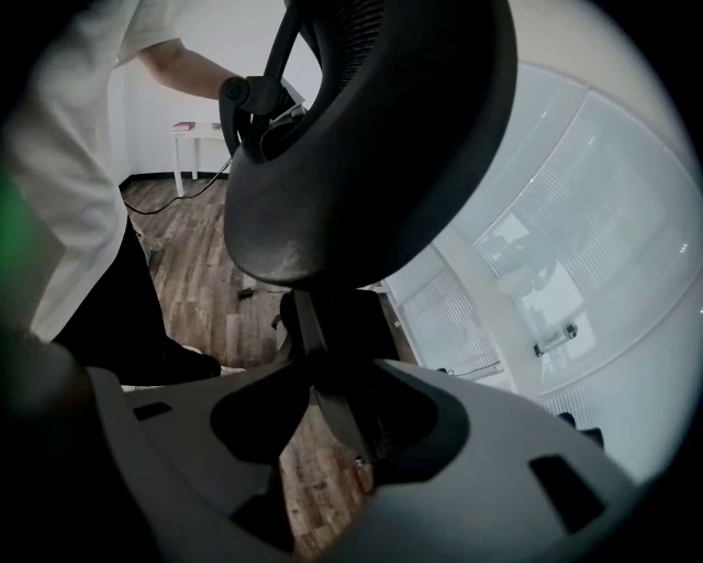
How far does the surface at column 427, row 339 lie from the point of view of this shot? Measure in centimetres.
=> 126.6 cm
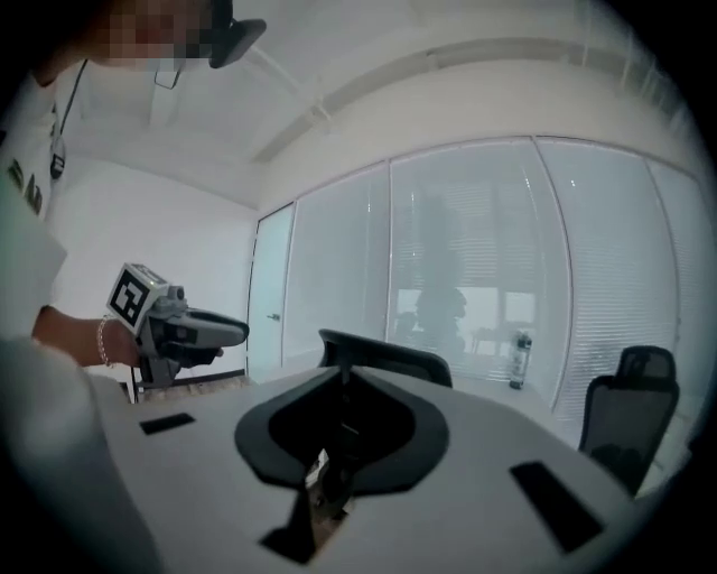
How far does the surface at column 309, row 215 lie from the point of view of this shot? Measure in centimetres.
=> 162.9 cm
